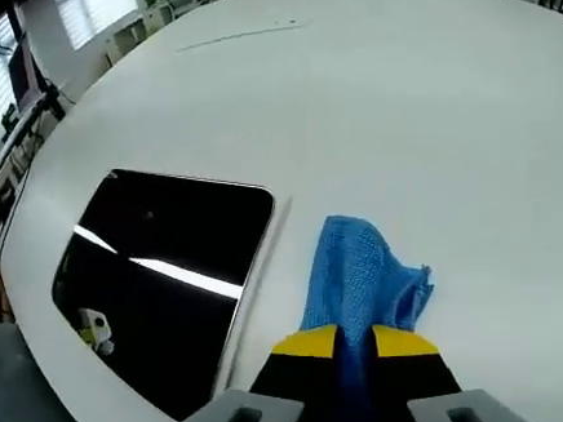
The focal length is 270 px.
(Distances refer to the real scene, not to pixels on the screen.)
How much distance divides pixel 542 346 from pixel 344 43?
1.257ft

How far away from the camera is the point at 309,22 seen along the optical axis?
1.302ft

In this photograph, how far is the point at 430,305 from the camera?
11.5 centimetres

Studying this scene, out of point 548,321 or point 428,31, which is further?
point 428,31

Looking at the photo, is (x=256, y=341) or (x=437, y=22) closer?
(x=256, y=341)

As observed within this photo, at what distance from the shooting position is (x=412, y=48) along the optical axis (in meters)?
0.270

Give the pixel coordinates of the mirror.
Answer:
(155, 272)

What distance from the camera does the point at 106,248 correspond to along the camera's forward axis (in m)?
0.194

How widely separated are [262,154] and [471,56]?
296 mm

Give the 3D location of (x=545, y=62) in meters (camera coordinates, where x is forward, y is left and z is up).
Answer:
(0.213, -0.382, 0.233)

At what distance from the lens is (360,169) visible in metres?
0.175

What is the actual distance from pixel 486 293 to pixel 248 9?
2.605 ft

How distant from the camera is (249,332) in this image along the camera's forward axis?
0.437ft

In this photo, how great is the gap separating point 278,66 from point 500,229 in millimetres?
294

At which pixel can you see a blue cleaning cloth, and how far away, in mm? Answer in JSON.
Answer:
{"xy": [357, 280], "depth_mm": 106}

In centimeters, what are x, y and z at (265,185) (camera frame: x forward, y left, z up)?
(18.8, 1.1, 1.8)

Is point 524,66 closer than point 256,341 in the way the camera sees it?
No

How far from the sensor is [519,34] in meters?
0.279

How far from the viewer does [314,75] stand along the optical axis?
266mm
